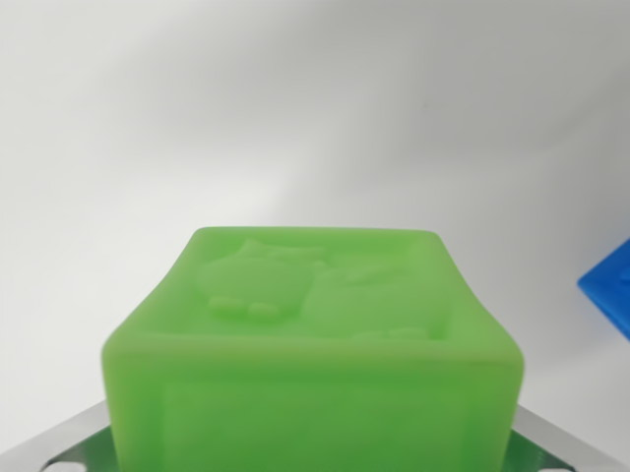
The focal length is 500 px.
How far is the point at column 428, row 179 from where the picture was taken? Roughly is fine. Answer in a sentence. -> The point at column 428, row 179 is at a depth of 9 in.
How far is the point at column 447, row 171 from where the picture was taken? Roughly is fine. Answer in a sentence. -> The point at column 447, row 171 is at a depth of 8 in.
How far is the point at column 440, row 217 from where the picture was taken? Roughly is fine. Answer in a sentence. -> The point at column 440, row 217 is at a depth of 9 in.
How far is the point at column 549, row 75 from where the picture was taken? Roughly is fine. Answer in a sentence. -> The point at column 549, row 75 is at a depth of 8 in.
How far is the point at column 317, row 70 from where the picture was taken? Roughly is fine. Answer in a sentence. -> The point at column 317, row 70 is at a depth of 8 in.
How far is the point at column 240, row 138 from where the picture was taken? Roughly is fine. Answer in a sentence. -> The point at column 240, row 138 is at a depth of 8 in.
